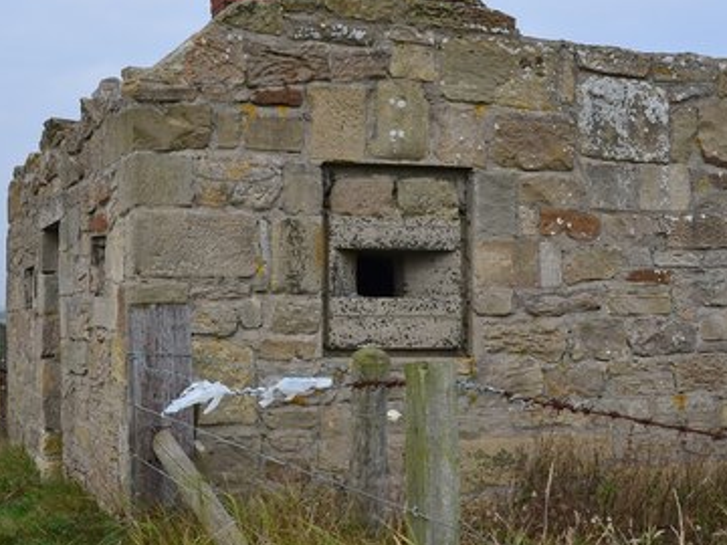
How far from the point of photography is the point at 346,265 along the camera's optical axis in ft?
23.1

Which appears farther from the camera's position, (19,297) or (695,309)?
(19,297)

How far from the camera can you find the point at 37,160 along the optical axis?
416 inches

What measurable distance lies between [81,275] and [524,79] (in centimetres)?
327

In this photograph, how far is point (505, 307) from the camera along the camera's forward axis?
7.30 m

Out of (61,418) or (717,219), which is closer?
(717,219)

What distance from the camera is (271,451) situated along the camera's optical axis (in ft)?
22.1

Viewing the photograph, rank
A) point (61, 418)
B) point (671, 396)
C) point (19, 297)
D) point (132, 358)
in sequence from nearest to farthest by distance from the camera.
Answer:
point (132, 358) → point (671, 396) → point (61, 418) → point (19, 297)

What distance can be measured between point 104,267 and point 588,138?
3162mm

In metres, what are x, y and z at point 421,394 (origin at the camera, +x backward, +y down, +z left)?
(-3.81, 0.38, -0.18)

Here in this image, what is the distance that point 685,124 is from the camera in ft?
25.6

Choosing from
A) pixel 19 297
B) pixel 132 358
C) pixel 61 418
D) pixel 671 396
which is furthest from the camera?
pixel 19 297

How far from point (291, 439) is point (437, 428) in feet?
10.1

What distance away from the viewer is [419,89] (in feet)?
23.3

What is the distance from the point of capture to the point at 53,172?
9.48m

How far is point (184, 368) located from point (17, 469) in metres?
3.99

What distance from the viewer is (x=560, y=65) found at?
7.51m

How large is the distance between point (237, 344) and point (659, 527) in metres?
2.39

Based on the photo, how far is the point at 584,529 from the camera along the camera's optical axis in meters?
5.97

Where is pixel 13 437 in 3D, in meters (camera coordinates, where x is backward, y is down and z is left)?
(-11.50, 1.61, 3.41)

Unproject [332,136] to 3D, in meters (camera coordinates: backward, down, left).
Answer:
(-6.89, -0.78, 0.18)

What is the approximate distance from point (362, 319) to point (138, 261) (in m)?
1.38

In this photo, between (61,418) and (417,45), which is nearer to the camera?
(417,45)
